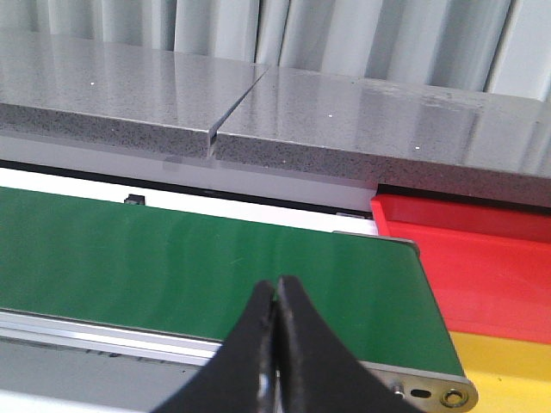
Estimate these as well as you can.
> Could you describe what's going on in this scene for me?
A conveyor with nothing on it runs across the middle of the view, with bright red and yellow areas beside its right end. Behind it are speckled stone slabs in front of a pale ribbed wall. A dark, blurry part of the gripper pokes in from the bottom.
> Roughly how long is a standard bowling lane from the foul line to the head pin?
About 18 metres (60 feet)
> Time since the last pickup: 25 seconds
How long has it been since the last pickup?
It has been 25 seconds since the last pickup.
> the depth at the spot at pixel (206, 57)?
1069mm
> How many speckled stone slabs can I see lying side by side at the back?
Two
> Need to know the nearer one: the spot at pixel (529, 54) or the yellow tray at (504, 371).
The yellow tray at (504, 371)
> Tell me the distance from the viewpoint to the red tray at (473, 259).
507mm
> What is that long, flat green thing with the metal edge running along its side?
A conveyor belt
